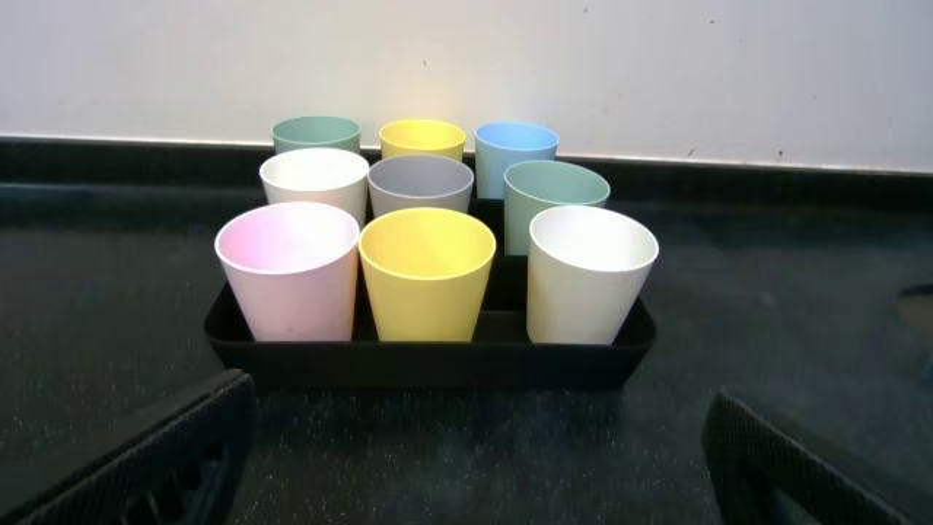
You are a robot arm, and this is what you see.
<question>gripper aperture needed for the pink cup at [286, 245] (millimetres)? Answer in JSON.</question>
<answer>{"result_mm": 65}</answer>
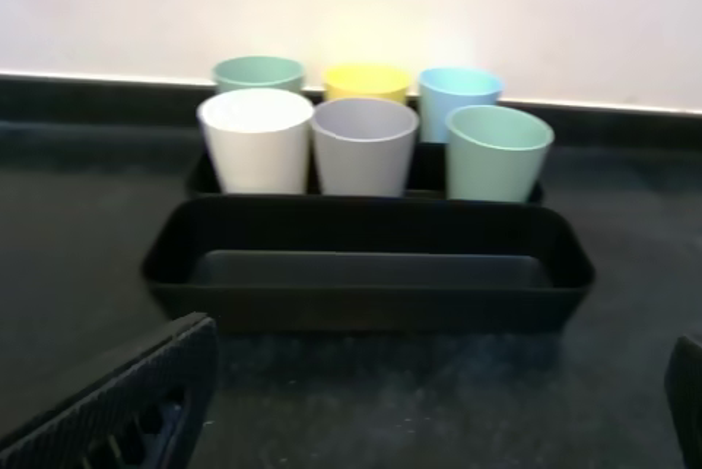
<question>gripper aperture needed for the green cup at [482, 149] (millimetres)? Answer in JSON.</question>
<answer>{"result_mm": 70}</answer>
